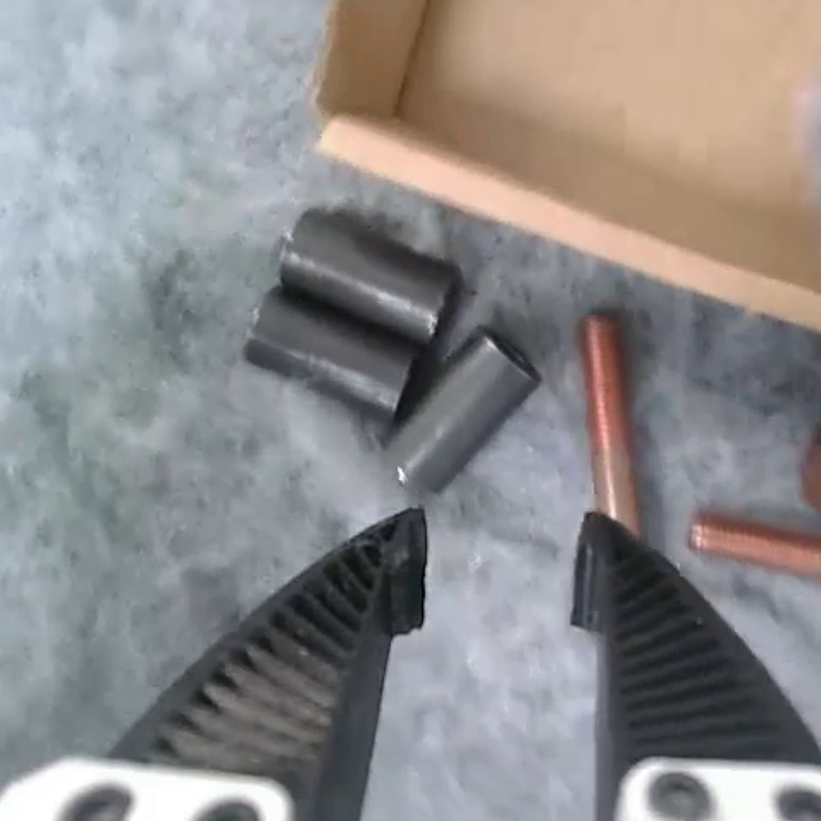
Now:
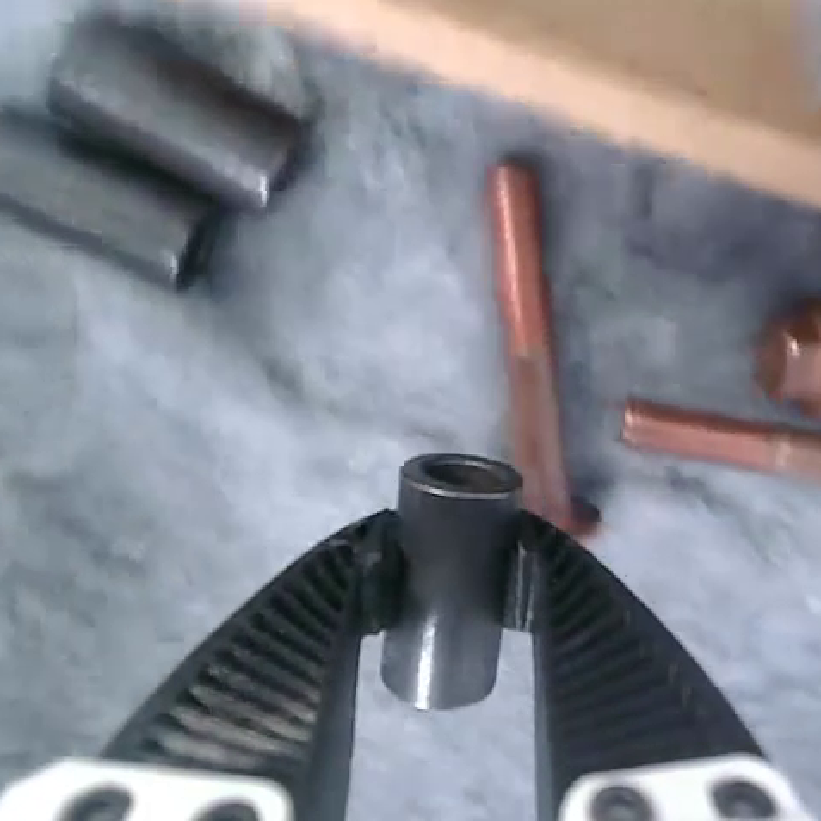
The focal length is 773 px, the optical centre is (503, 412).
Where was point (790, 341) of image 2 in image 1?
out of view
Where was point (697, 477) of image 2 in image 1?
[761, 586]
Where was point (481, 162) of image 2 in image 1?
[576, 318]
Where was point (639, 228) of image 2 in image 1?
[701, 368]
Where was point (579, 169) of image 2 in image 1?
[652, 323]
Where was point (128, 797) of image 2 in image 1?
on the gripper
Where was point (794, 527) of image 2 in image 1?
out of view
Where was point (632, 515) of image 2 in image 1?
hidden
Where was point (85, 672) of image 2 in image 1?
hidden
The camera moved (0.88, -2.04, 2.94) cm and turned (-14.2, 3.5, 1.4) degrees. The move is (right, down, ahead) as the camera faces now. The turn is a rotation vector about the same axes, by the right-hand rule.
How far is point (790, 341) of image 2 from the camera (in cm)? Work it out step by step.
Same point in image 1: out of view, so can't triangulate
Estimated depth ≈ 13.4 cm
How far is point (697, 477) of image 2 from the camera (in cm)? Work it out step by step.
Same point in image 1: (761, 586)
Lens distortion: small
With the camera's turn undone = (761, 586) rotated by (14.2, -3.5, -1.4) degrees = (706, 385)
Shift in y = 385 - 477 = -92 px
Pixels from centre = 385 - 412 = -27 px
Depth = (focal length × move down - pixels from centre × move ahead) / shift = (773 × (-2.04) - (-27) × 2.94) / (-92) = (-1576.92 - (-79.38)) / (-92) = -1497.54 / (-92) = 16.3 cm
